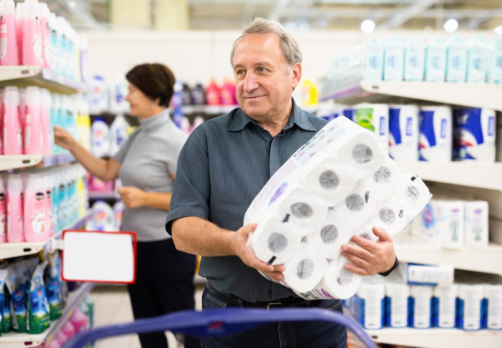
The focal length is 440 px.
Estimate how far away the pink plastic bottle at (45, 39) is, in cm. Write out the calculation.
Opposite edges: (44, 2), (47, 68)
Physical size ≈ 32.8 cm
Apparent size = √((47 − 44)² + (68 − 2)²) = 66 px
Distance = focal length × physical size ÷ apparent size = 440 × 32.8 ÷ 66 = 218.7 cm
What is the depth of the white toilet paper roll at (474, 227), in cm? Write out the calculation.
Opposite edges: (476, 200), (476, 247)
Physical size ≈ 26.5 cm
Apparent size = 247 − 200 = 47 px
Distance = focal length × physical size ÷ apparent size = 440 × 26.5 ÷ 47 = 248.1 cm
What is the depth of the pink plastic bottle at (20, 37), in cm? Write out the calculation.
Opposite edges: (19, 2), (19, 64)
Physical size ≈ 29.3 cm
Apparent size = 64 − 2 = 62 px
Distance = focal length × physical size ÷ apparent size = 440 × 29.3 ÷ 62 = 207.9 cm
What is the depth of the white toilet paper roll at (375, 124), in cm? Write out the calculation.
Opposite edges: (386, 104), (386, 152)
Physical size ≈ 26.0 cm
Apparent size = 152 − 104 = 48 px
Distance = focal length × physical size ÷ apparent size = 440 × 26.0 ÷ 48 = 238.3 cm
